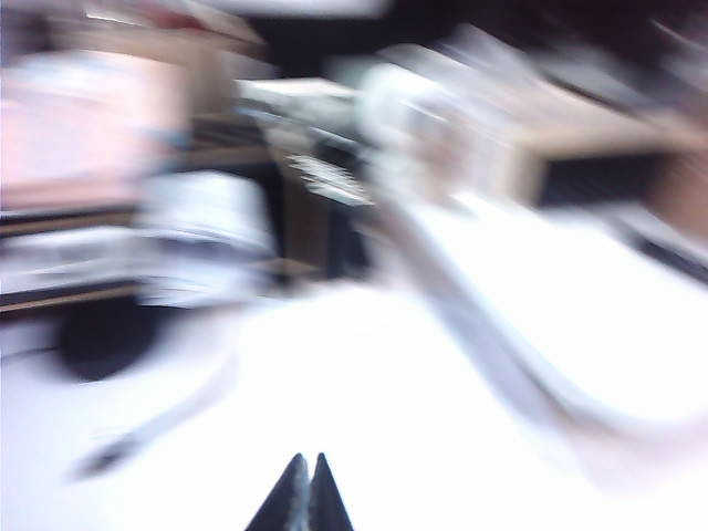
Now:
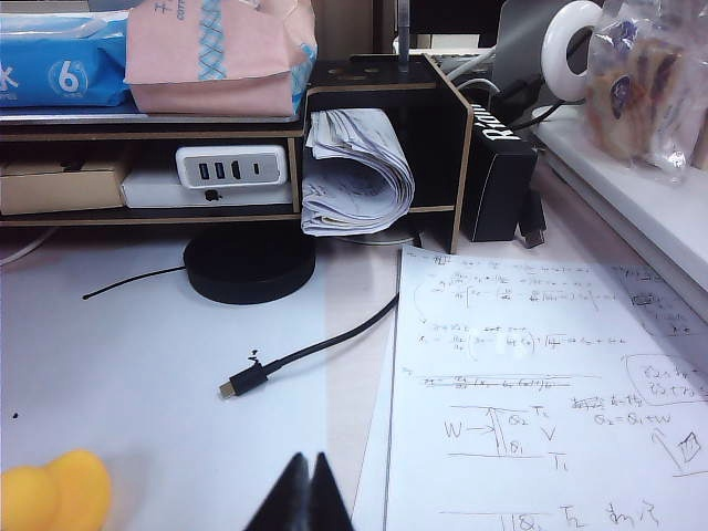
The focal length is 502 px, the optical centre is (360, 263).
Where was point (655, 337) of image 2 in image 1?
[467, 358]
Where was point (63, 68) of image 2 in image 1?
out of view
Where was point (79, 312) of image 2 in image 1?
out of view
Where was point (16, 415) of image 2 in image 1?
out of view
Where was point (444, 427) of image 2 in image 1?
hidden
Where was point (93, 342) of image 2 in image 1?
out of view
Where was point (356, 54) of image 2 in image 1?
[201, 117]
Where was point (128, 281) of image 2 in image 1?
out of view
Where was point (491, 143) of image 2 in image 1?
[328, 202]
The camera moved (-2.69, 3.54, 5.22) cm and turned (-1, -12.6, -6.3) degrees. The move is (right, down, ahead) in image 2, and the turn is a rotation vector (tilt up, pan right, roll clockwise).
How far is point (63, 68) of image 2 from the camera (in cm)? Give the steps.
Match in image 1: out of view, so can't triangulate
Depth by eye ≈ 33.2 cm
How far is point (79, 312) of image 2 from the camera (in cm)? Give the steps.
Match in image 1: out of view, so can't triangulate
Depth by eye ≈ 35.3 cm
